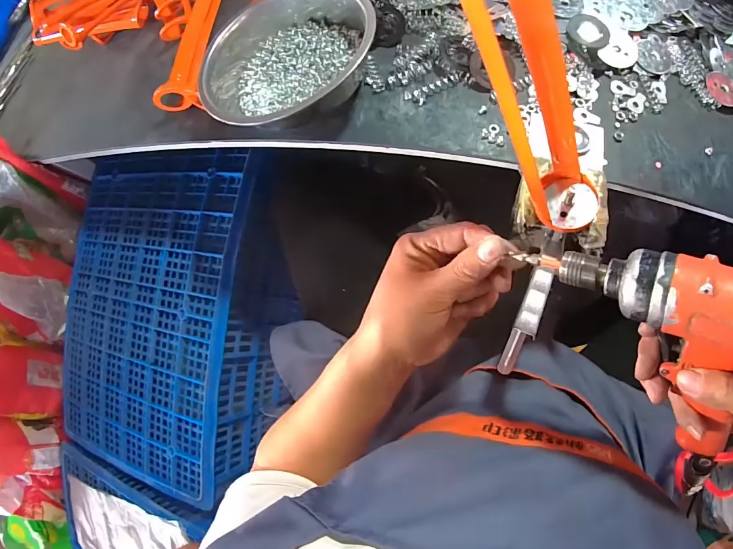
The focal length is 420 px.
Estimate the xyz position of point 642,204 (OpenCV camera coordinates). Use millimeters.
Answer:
(609, -175, 779)

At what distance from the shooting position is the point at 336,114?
15.75 inches

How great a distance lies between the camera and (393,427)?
0.42 metres

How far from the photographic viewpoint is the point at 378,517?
222 millimetres

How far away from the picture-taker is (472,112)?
1.239 feet

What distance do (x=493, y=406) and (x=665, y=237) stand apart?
2.354 feet

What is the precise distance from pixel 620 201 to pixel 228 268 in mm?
813

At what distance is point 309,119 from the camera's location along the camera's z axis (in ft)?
1.31

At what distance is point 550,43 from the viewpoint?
191 millimetres

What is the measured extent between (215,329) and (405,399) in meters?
0.35

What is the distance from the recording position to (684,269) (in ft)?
0.51

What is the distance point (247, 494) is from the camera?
0.27m

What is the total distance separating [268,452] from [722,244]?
817 millimetres

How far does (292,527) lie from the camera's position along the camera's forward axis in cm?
20.9

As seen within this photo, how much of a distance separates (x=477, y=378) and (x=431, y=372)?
61 millimetres

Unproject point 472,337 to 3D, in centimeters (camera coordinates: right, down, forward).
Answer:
(13.0, 7.7, 49.6)

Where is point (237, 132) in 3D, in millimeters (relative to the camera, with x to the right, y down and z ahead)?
(-147, -158, 429)

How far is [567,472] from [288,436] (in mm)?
227
